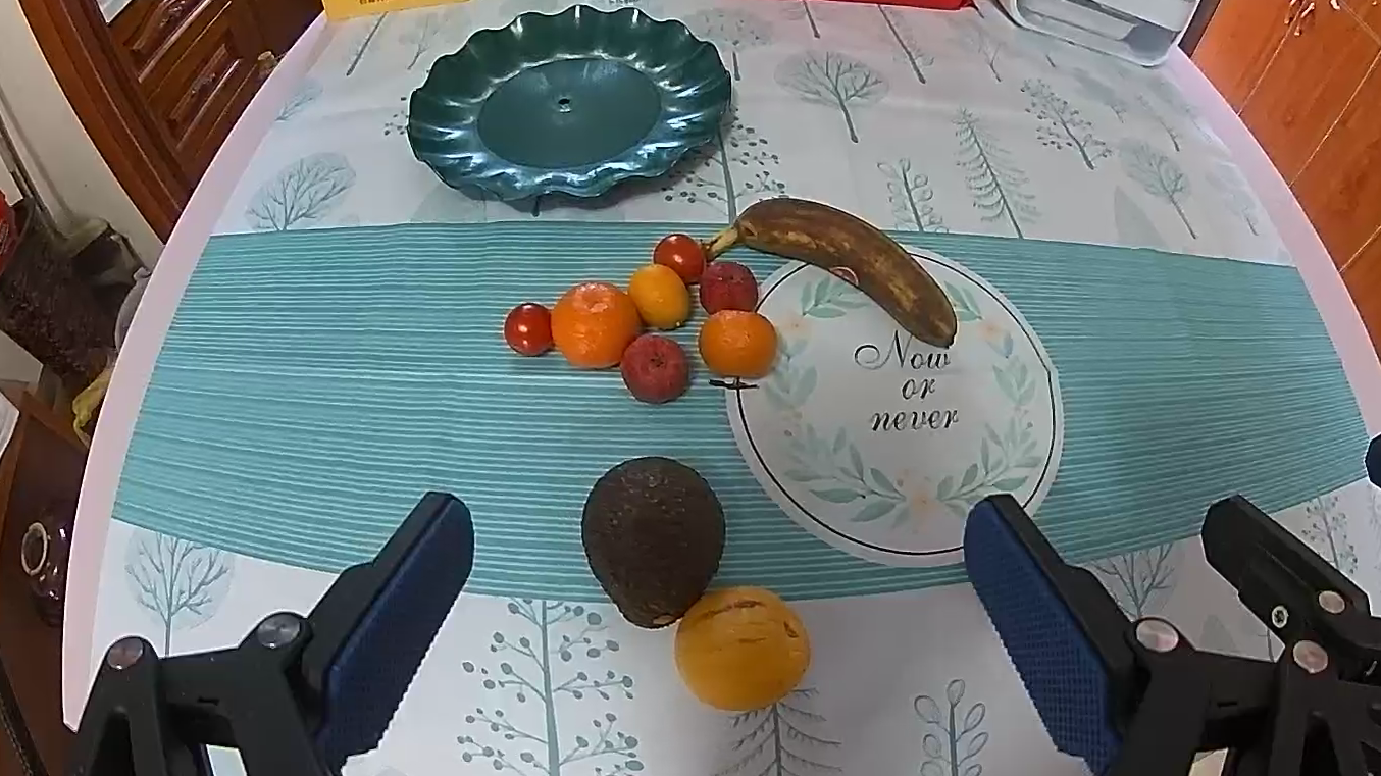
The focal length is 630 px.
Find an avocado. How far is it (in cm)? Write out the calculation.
Location: (651, 539)
Endpoints: (606, 472), (701, 595)
Apparent span = √((701 - 606)² + (595 - 472)²) = 155 px
Real span ≈ 6.4 cm
Depth = focal length × real span / apparent span = 630 × 6.4 / 155 = 26.0 cm
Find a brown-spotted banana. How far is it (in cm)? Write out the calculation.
Location: (847, 264)
Endpoints: (735, 219), (949, 302)
Apparent span = √((949 - 735)² + (302 - 219)²) = 230 px
Real span ≈ 13.5 cm
Depth = focal length × real span / apparent span = 630 × 13.5 / 230 = 37.0 cm
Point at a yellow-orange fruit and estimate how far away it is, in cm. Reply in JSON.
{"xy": [740, 647], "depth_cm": 21.4}
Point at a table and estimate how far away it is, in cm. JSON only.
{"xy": [1174, 126], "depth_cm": 53.0}
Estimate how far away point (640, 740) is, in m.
0.234
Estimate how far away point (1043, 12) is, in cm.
57.9
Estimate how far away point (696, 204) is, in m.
0.406
